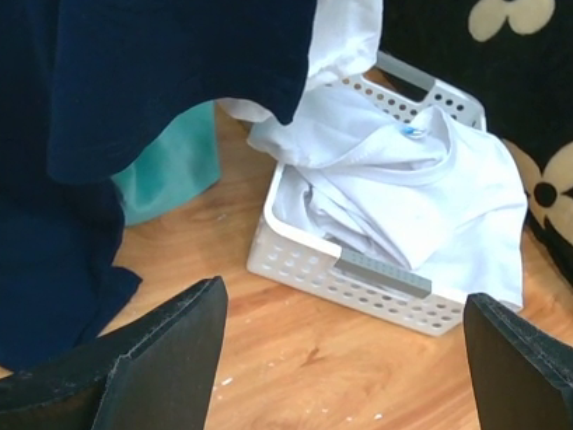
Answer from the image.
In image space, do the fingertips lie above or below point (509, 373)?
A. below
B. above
B
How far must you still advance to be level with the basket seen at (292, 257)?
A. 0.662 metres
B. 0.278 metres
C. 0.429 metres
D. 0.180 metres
D
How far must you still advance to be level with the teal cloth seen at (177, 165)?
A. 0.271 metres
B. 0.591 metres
A
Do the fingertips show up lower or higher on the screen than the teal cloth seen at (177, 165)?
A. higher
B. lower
B
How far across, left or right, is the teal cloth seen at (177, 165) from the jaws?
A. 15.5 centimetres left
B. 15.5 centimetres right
A
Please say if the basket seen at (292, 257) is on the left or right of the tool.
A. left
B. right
A
